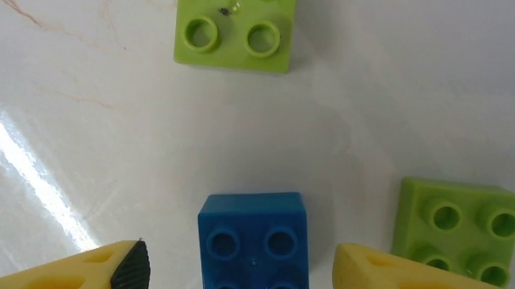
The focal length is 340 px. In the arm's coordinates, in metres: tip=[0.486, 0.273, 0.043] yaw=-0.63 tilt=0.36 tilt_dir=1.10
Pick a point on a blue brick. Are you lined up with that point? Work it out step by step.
Blue brick: at (254, 251)
Spot straight below the gripper: (240, 250)
Offset right in the image ~ 0.004 m
Offset up in the image ~ -0.001 m
Image right, in the arm's axes = (cos(yaw), sin(yaw)) = (cos(-0.63), sin(-0.63)) = (0.808, -0.589)
Image up, in the arm's axes = (-sin(yaw), cos(yaw)) = (0.589, 0.808)
Move = offset right * image right + offset up * image up = 0.004 * (0.808, -0.589) + (-0.001) * (0.589, 0.808) = (0.003, -0.003) m
New position = tip + move = (0.486, 0.273) + (0.003, -0.003) = (0.489, 0.270) m
Distance to move = sqrt(0.003**2 + (-0.003)**2) = 0.004 m
Lined up (within 0.02 m)? 0.004 < 0.02, so yes
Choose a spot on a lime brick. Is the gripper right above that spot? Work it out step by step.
Lime brick: at (458, 226)
Spot straight below the gripper: (240, 250)
Offset right in the image ~ 0.063 m
Offset up in the image ~ 0.007 m
Image right, in the arm's axes = (cos(yaw), sin(yaw)) = (cos(-0.63), sin(-0.63)) = (0.808, -0.589)
Image up, in the arm's axes = (-sin(yaw), cos(yaw)) = (0.589, 0.808)
Move = offset right * image right + offset up * image up = 0.063 * (0.808, -0.589) + 0.007 * (0.589, 0.808) = (0.055, -0.031) m
New position = tip + move = (0.486, 0.273) + (0.055, -0.031) = (0.541, 0.242) m
Distance to move = sqrt(0.055**2 + (-0.031)**2) = 0.063 m
Lined up (within 0.02 m)? 0.063 >= 0.02, so no
